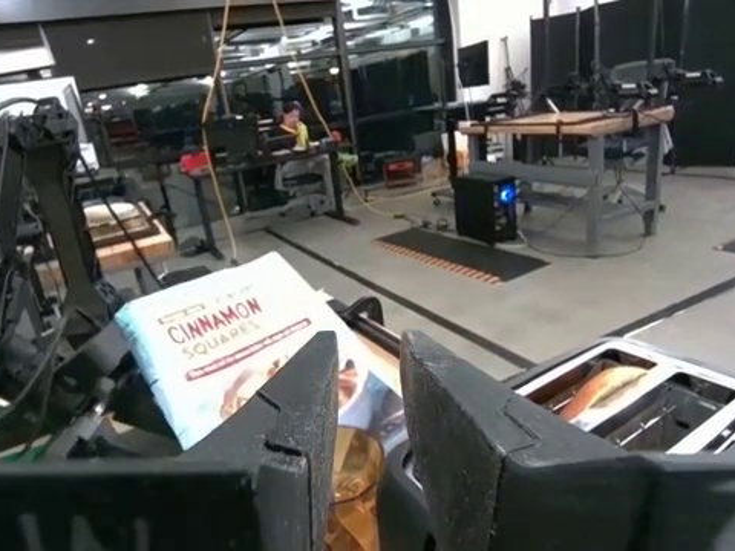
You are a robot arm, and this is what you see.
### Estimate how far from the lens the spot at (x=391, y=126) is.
174.5 inches.

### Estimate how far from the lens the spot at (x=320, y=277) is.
124.9 inches.

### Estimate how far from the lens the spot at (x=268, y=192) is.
174.1 inches.

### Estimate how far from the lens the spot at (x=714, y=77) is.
123.5 inches.

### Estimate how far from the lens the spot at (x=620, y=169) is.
130.7 inches.

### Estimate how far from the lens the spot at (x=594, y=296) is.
105.0 inches.

